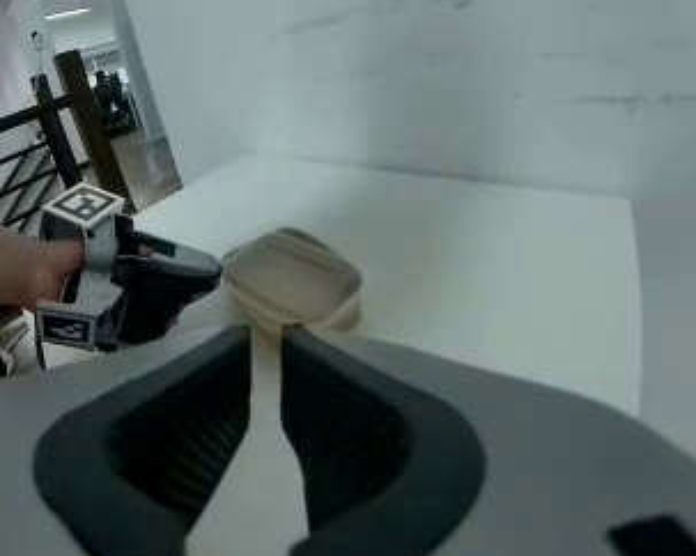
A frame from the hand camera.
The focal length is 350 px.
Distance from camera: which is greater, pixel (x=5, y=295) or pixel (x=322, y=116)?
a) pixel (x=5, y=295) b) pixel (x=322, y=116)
b
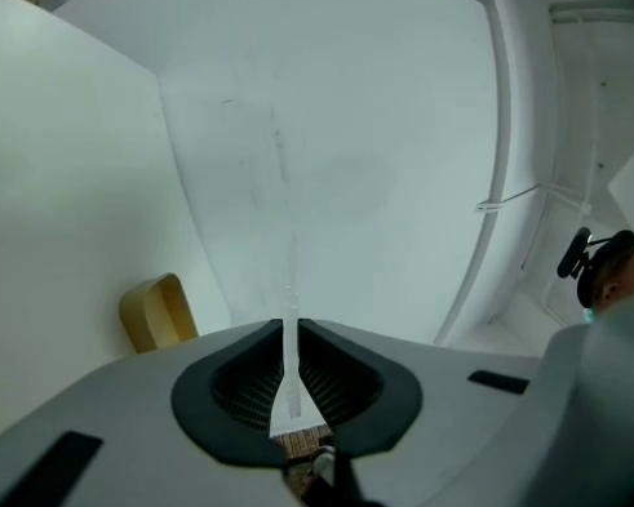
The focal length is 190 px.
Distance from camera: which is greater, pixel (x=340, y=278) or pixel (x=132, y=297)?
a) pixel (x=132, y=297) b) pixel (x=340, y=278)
b
